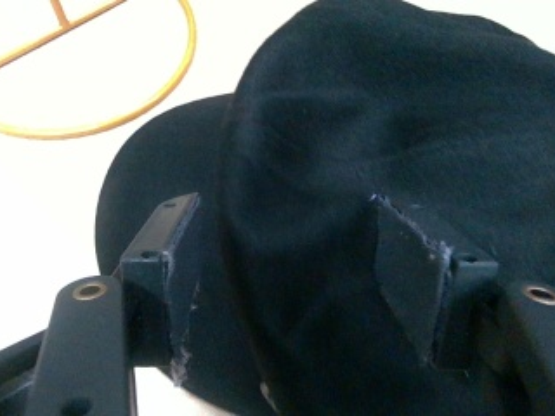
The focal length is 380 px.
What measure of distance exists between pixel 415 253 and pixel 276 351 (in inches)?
2.28

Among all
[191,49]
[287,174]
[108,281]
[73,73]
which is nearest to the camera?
[108,281]

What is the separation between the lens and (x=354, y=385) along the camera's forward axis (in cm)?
11.4

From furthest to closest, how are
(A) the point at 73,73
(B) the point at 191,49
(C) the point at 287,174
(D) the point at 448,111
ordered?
(B) the point at 191,49 → (A) the point at 73,73 → (D) the point at 448,111 → (C) the point at 287,174

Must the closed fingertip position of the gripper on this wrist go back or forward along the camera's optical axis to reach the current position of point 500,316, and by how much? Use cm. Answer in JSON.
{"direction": "back", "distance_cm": 4.4}

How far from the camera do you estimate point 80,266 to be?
173 mm

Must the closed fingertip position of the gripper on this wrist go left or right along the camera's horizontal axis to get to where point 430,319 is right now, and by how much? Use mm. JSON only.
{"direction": "right", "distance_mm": 30}

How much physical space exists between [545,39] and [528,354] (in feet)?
1.104

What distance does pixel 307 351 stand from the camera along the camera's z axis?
0.119 m

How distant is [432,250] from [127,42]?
8.95 inches

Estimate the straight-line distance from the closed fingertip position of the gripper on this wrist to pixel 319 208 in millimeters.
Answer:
31

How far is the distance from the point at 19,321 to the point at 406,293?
16.2 cm

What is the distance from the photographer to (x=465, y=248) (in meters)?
0.076

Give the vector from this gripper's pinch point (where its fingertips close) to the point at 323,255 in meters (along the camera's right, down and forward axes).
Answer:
(0.015, 0.010, 0.018)

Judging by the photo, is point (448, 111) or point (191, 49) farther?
point (191, 49)

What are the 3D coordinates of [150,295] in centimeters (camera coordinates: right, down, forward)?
(-2.5, 1.7, 7.2)

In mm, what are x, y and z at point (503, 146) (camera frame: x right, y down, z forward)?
(92, -25, 160)

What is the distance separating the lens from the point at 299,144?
155 millimetres

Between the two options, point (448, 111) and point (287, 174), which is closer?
point (287, 174)

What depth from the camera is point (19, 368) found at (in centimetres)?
6.0

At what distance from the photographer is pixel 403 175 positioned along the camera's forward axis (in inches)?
6.08

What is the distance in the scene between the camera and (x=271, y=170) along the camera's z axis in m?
0.146

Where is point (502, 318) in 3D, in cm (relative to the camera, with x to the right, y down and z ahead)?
(3.9, 1.9, 6.8)

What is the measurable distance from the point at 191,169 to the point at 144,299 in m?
0.103

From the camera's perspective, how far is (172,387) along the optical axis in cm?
16.0

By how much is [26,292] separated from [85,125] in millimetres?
92

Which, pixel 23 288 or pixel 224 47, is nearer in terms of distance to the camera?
pixel 23 288
